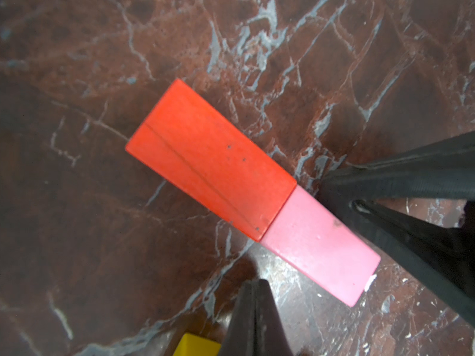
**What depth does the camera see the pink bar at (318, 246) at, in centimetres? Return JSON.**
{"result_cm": 9.0}

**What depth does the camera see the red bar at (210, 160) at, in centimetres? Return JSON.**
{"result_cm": 7.5}

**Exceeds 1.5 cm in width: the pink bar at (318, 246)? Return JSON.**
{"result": true}

